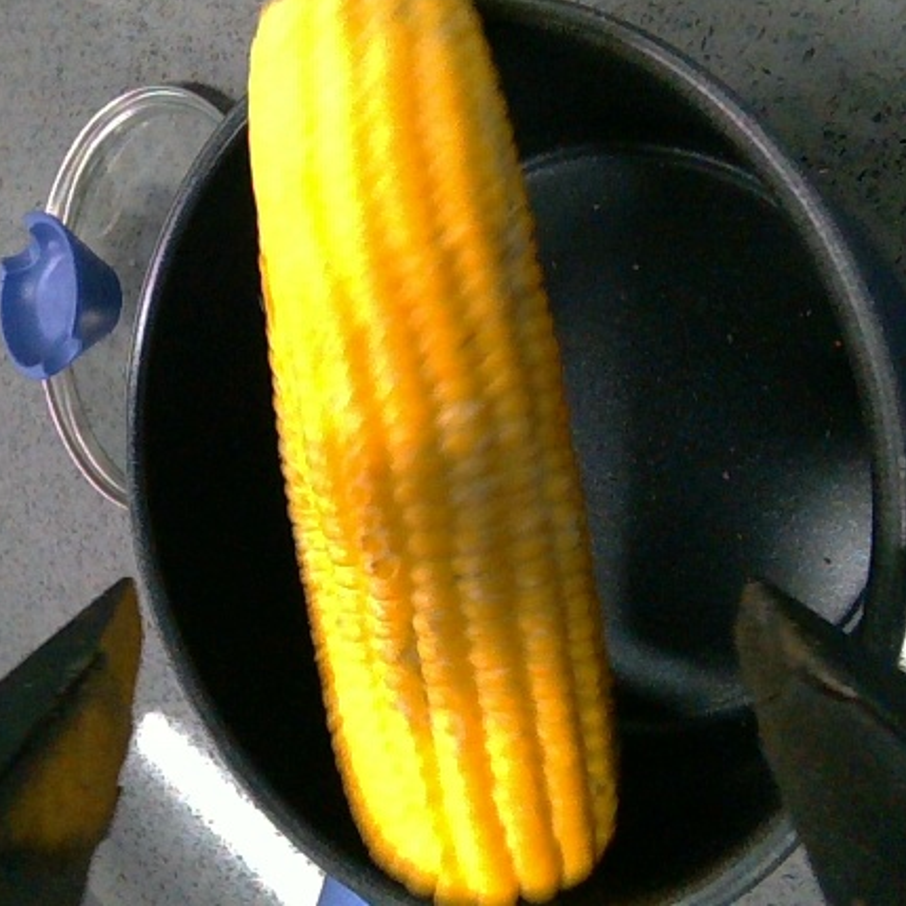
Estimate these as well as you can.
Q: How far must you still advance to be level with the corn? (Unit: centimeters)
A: 3.4 centimetres
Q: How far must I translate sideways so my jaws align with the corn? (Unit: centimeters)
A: 0.4 centimetres to the right
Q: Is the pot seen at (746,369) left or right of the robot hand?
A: right
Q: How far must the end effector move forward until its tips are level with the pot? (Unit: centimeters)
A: 8.9 centimetres
